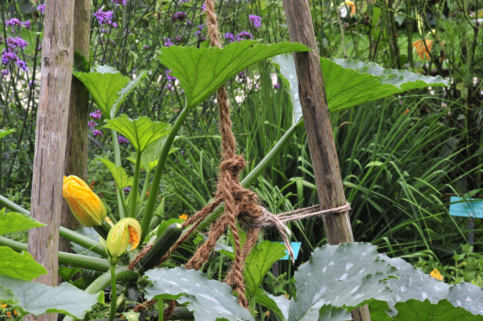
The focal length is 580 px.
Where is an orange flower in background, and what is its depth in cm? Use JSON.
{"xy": [83, 202], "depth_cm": 105.4}
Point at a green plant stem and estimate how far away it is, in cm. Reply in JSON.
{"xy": [159, 174], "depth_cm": 106.3}
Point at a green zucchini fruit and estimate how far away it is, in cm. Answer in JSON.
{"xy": [161, 246], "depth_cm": 101.1}
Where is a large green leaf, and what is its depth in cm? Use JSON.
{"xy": [352, 82], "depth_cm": 103.1}
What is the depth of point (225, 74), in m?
0.975
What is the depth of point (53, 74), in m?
0.934
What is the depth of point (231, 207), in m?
0.956
